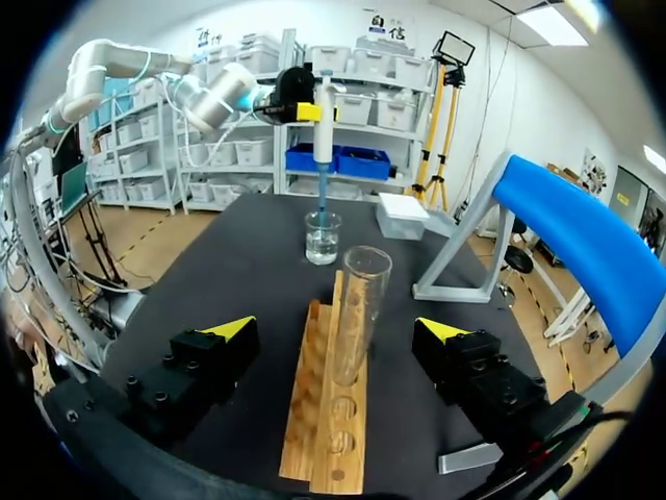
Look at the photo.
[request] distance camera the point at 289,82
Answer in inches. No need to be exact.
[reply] I'd say 12 in.
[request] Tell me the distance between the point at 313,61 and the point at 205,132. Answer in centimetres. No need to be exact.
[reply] About 142 cm.
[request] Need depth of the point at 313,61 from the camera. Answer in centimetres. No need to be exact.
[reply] Roughly 125 cm from the viewpoint.
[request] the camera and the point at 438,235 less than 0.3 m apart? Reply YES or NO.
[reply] NO
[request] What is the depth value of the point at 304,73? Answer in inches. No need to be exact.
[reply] 12 in, roughly.
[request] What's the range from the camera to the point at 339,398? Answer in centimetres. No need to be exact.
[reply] It's 14 cm away.
